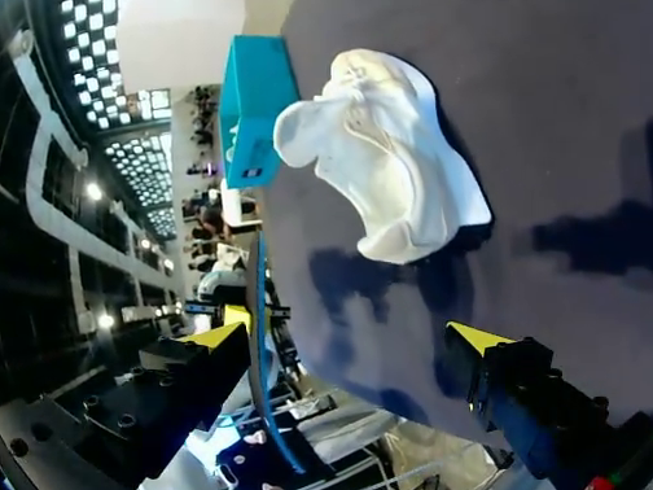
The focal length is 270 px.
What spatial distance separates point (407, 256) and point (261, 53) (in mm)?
621

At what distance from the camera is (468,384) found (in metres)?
0.080

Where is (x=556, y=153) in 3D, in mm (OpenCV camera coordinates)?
(181, -70, 149)

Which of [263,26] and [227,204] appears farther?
[263,26]

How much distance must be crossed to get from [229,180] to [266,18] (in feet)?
12.428

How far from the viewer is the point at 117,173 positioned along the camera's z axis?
5.570 meters

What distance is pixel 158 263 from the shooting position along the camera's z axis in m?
6.462

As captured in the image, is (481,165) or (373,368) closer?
(481,165)

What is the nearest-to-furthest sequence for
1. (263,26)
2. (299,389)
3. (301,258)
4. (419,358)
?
(419,358), (301,258), (263,26), (299,389)

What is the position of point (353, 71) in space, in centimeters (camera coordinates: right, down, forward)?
(2.7, -19.3, 26.0)

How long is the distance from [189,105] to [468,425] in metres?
8.147

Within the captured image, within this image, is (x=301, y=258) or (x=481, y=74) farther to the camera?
(x=301, y=258)

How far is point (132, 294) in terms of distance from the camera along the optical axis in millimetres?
5866

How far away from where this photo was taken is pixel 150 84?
4.282 meters

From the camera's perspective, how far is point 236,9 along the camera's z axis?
3.515m

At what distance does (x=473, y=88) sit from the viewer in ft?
0.659

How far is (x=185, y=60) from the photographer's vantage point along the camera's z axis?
413.5 cm

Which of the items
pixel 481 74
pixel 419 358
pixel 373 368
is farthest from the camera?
pixel 373 368

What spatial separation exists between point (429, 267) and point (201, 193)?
7.170 m

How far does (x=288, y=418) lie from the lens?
2.994m

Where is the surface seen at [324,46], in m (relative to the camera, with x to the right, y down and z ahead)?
(-0.011, -0.371, 0.413)

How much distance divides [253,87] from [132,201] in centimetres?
764.8

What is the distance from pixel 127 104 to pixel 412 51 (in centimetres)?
791.4
